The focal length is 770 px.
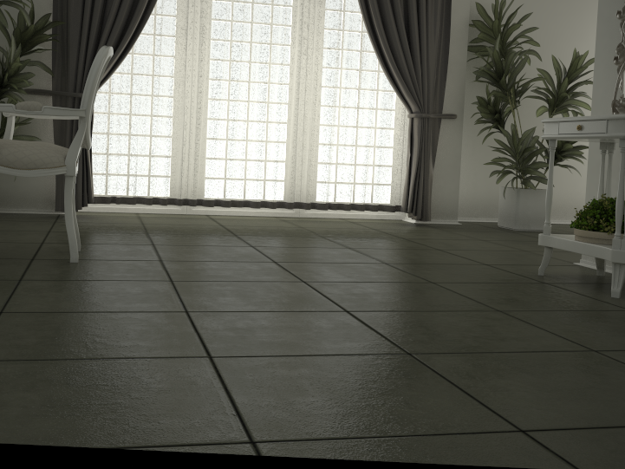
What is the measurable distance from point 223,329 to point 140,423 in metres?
0.86

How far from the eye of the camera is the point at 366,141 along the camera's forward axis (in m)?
6.51

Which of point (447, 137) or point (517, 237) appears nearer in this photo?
point (517, 237)

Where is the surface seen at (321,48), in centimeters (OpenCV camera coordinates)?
(7, -157, 639)

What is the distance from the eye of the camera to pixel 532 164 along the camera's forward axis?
6.42 meters

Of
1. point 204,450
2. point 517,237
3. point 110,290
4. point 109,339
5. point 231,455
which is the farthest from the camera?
point 517,237

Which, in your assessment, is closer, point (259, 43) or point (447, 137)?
point (259, 43)

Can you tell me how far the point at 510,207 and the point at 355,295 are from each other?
12.5 ft

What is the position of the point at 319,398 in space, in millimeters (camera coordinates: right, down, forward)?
(15, 383, 1819)

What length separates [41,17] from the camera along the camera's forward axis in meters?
5.50

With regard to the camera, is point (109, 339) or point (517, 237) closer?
point (109, 339)

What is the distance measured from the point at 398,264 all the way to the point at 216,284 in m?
1.24

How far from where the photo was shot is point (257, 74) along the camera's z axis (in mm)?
6251

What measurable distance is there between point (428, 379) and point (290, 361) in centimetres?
37

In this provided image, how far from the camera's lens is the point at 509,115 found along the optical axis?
23.9 ft

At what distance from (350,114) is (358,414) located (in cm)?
498

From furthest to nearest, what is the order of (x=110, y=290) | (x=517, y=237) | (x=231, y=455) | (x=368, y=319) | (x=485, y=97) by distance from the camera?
(x=485, y=97)
(x=517, y=237)
(x=110, y=290)
(x=368, y=319)
(x=231, y=455)

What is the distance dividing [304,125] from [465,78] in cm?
172

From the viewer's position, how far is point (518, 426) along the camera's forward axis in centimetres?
171

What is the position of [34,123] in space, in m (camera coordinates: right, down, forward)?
(-2.18, -0.87, 5.86)

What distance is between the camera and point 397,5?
625cm

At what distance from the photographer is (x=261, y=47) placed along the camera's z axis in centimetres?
619

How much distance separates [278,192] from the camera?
6433 millimetres
